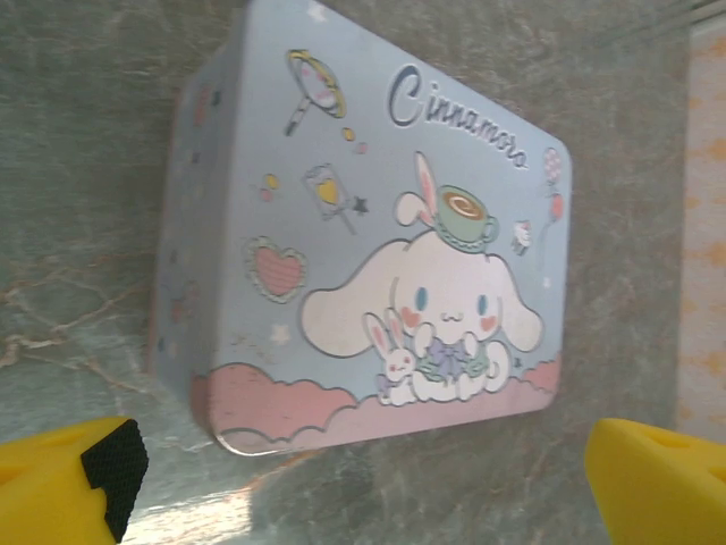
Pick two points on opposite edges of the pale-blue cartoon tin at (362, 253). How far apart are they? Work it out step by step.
Physical size ≈ 12.7 cm
Edge pixels: (350, 442), (377, 36)
Apparent size = √((377 − 350)² + (442 − 36)²) = 407 px
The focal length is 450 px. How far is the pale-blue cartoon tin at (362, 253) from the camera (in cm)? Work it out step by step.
Depth = focal length × physical size ÷ apparent size = 450 × 12.7 ÷ 407 = 14.0 cm
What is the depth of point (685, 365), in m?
0.594
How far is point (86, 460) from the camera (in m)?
0.077
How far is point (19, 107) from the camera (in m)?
0.145
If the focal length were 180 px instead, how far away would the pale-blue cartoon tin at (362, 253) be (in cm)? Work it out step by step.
Depth = focal length × physical size ÷ apparent size = 180 × 12.7 ÷ 407 = 5.6 cm
